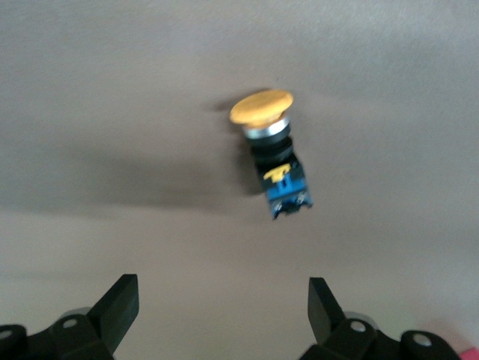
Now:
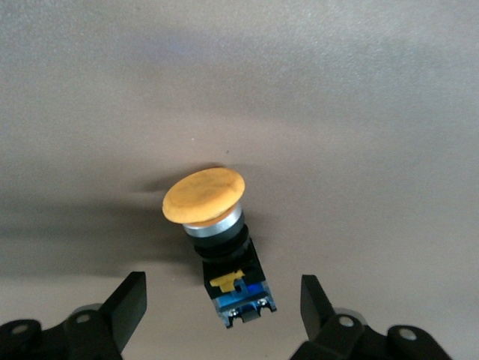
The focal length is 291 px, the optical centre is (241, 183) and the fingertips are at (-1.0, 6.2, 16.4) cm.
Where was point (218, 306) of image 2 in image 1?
[268, 198]
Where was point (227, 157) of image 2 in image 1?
[278, 83]
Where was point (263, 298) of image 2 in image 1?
[302, 196]
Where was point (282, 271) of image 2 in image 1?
[315, 188]
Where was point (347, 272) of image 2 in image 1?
[369, 194]
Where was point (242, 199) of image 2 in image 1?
[290, 110]
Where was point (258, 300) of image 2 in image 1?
[298, 197]
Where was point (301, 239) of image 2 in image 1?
[333, 159]
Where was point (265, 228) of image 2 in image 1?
[303, 146]
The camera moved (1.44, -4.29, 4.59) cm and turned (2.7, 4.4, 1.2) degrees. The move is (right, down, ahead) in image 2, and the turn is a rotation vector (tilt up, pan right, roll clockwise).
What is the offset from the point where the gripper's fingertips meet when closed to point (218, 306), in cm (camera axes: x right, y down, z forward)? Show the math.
Match in image 1: (268, 198)
Lens distortion: small
Without the rotation = (268, 198) rotated by (-2.7, -4.4, -1.2) degrees = (246, 211)
Disparity in y = 211 - 306 = -95 px
Pixels from centre = 211 - 183 = 28 px
Depth = (focal length * move down - pixels from centre * move ahead) / disparity = (291 * (-4.29) - 28 * 4.59) / (-95) = (-1248.39 - 128.52) / (-95) = -1376.91 / (-95) = 14.5 cm
Right of the camera = (x - centre x) * depth / focal length = (218 - 241) * 14.5 / 291 = -1.1 cm
Down from the camera = (y - centre y) * depth / focal length = (306 - 183) * 14.5 / 291 = 6.1 cm
From the fingertips = (right, down, depth) - fingertips = (-1.1, 6.1, 14.5) - (-1.0, 6.2, 16.4) = (-0.1, -0.1, -1.9) cm
Would closing now pinch that exact spot? yes
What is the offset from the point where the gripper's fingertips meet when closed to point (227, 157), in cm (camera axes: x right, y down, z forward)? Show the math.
Match in image 1: (278, 83)
Lens distortion: small
Without the rotation = (278, 83) rotated by (-2.7, -4.4, -1.2) degrees = (253, 98)
Disparity in y = 98 - 157 = -59 px
Pixels from centre = 98 - 183 = -85 px
Depth = (focal length * move down - pixels from centre * move ahead) / disparity = (291 * (-4.29) - (-85) * 4.59) / (-59) = (-1248.39 - (-390.15)) / (-59) = -858.24 / (-59) = 14.5 cm
Right of the camera = (x - centre x) * depth / focal length = (227 - 241) * 14.5 / 291 = -0.7 cm
Down from the camera = (y - centre y) * depth / focal length = (157 - 183) * 14.5 / 291 = -1.3 cm
From the fingertips = (right, down, depth) - fingertips = (-0.7, -1.3, 14.5) - (-1.0, 6.2, 16.4) = (0.3, -7.5, -1.9) cm
Would closing now pinch that exact spot? no
